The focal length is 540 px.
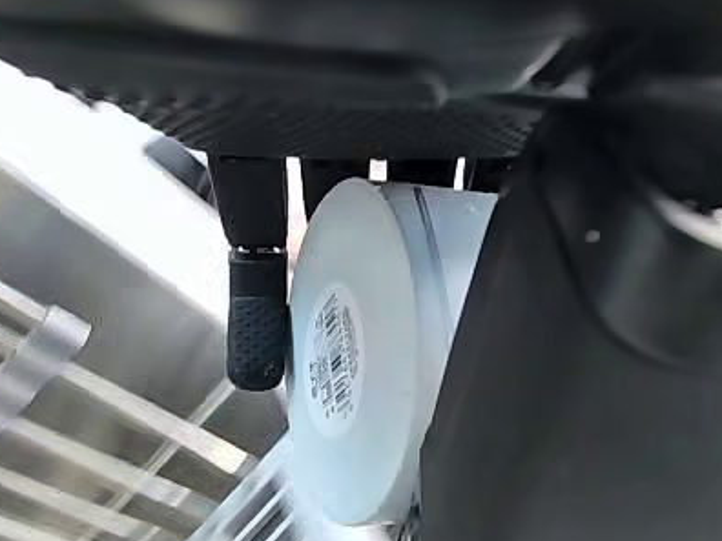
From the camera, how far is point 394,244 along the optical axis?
8.8 centimetres

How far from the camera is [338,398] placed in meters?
0.103

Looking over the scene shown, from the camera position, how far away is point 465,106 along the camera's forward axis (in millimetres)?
69

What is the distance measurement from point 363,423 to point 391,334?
0.70 inches

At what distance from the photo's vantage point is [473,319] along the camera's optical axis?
59 millimetres

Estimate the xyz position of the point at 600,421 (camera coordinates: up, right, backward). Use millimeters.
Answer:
(-13, 21, -46)

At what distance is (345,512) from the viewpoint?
96mm

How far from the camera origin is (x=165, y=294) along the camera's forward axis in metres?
0.337

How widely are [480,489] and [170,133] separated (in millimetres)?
67

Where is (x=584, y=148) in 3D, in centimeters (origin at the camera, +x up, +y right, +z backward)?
(1.1, 2.0, -4.8)

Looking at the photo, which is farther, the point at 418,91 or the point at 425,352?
the point at 425,352

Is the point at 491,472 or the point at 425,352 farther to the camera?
the point at 425,352

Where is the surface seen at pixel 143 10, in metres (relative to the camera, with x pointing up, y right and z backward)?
(0.022, -0.018, -0.048)

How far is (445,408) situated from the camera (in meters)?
0.063

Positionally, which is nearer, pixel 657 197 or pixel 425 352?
pixel 657 197

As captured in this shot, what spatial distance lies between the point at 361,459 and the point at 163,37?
0.069 meters

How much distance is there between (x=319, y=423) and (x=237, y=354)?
3.9cm

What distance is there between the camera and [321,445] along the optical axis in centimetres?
10.8

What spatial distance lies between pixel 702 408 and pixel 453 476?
0.089 feet

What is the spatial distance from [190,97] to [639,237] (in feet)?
0.165

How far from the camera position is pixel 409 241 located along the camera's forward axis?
0.281 feet
